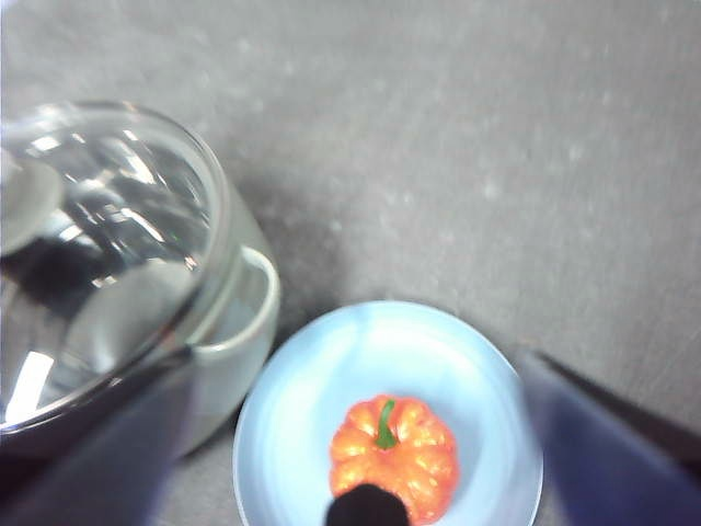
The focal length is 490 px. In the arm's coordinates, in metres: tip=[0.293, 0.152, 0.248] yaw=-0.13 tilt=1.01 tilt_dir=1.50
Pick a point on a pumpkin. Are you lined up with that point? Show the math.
Pumpkin: pixel (393, 454)
Going straight down, the gripper lands at: (384, 498)
Gap right in the image ≈ 0.006 m
Gap up in the image ≈ 0.022 m
Image right, in the arm's axes = (cos(yaw), sin(yaw)) = (cos(-0.13), sin(-0.13)) = (0.992, -0.130)
Image up, in the arm's axes = (-sin(yaw), cos(yaw)) = (0.130, 0.992)
Move = gap right × image right + gap up × image up = 0.006 × (0.992, -0.130) + 0.022 × (0.130, 0.992) = (0.009, 0.021) m
Goal = tip + move = (0.293, 0.152) + (0.009, 0.021) = (0.302, 0.173) m
Distance to move = √(0.009² + 0.021²) = 0.023 m
Lined up (within 0.02 m)? 0.023 ≥ 0.02, so no
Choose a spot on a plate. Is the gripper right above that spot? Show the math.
Plate: pixel (319, 384)
Going straight down, the gripper lands at: (384, 498)
Gap right in the image ≈ -0.048 m
Gap up in the image ≈ 0.088 m
Image right, in the arm's axes = (cos(yaw), sin(yaw)) = (cos(-0.13), sin(-0.13)) = (0.992, -0.130)
Image up, in the arm's axes = (-sin(yaw), cos(yaw)) = (0.130, 0.992)
Move = gap right × image right + gap up × image up = -0.048 × (0.992, -0.130) + 0.088 × (0.130, 0.992) = (-0.036, 0.094) m
Goal = tip + move = (0.293, 0.152) + (-0.036, 0.094) = (0.257, 0.246) m
Distance to move = √((-0.036)² + 0.094²) = 0.101 m
Lined up (within 0.02 m)? 0.101 ≥ 0.02, so no
